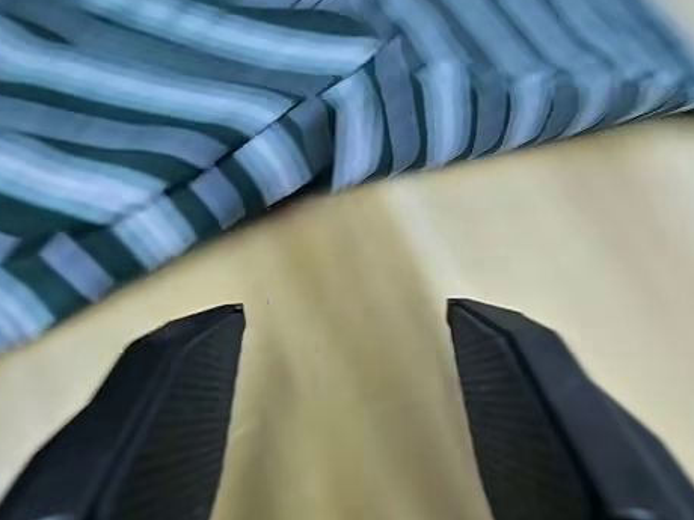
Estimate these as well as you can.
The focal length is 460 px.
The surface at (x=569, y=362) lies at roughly 0.068m from the camera.
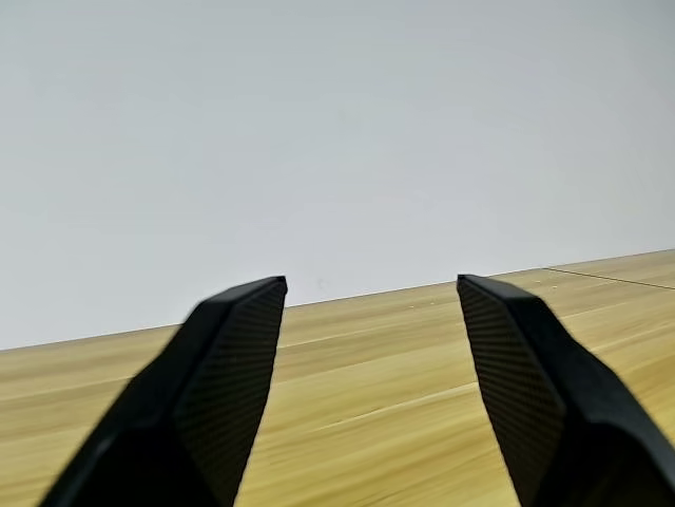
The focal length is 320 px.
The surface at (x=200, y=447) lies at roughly 0.056m from the camera.
